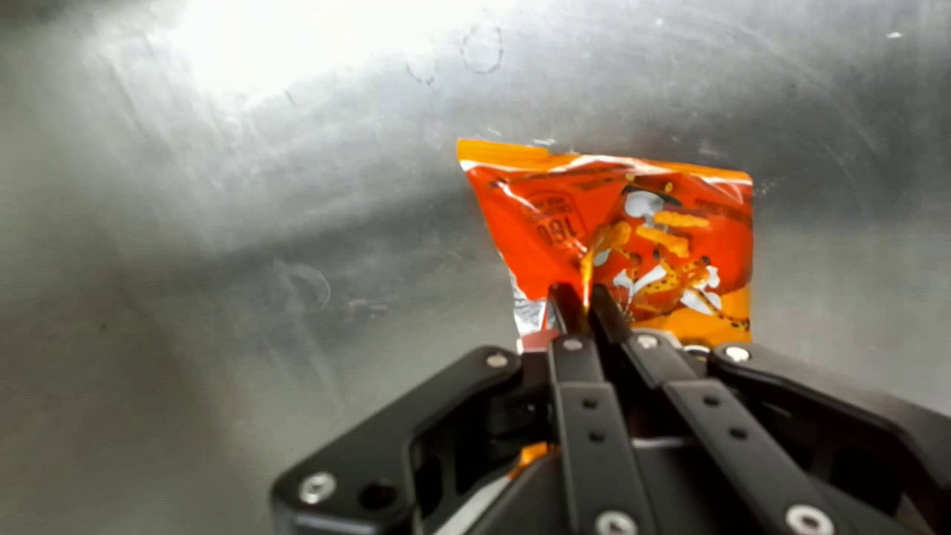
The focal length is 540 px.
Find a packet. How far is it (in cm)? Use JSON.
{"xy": [625, 224], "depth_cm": 16.5}
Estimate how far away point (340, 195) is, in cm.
22.4
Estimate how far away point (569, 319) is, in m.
0.144
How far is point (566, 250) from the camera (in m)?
0.163
